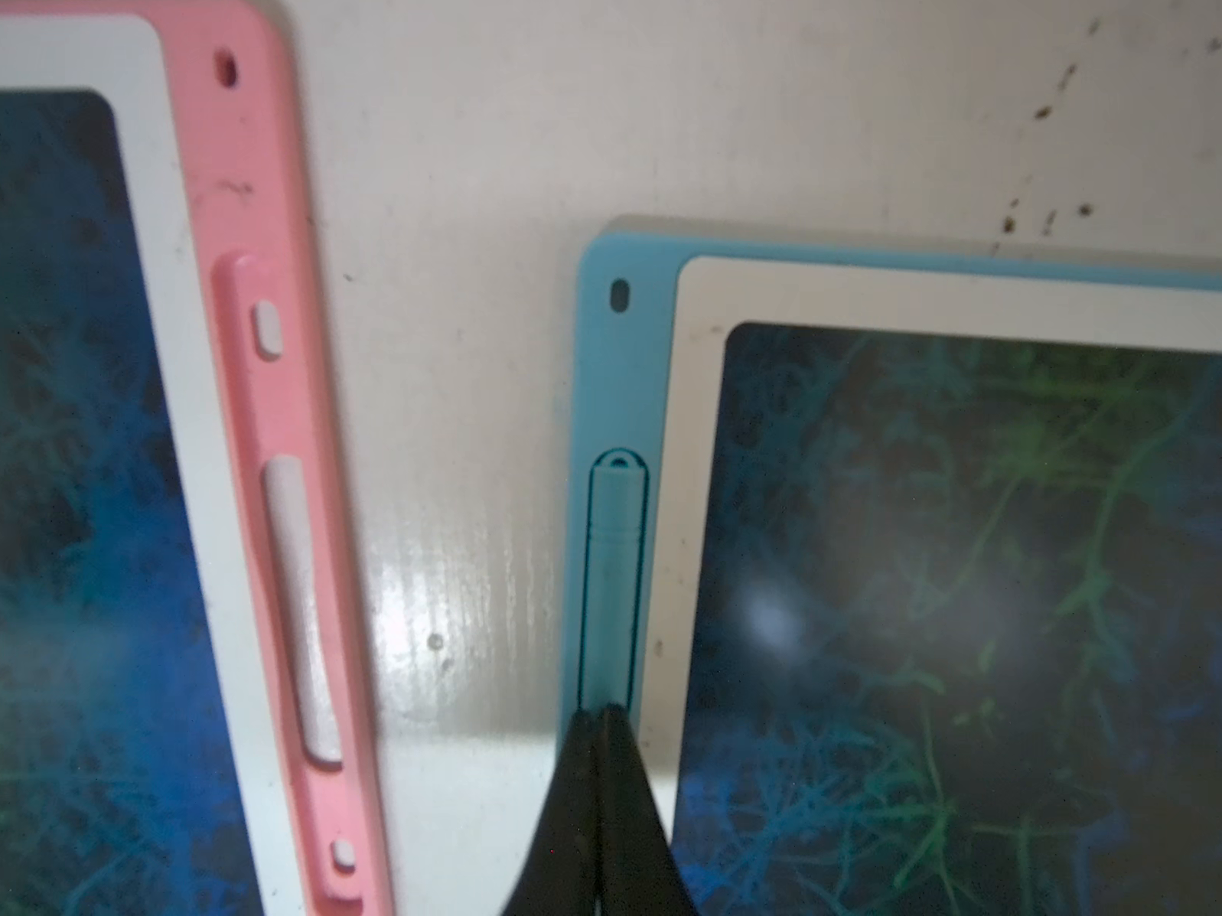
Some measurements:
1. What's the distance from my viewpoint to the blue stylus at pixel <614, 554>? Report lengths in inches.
3.6
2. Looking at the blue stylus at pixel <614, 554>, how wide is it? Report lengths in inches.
0.4
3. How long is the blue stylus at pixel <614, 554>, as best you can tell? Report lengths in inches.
1.8
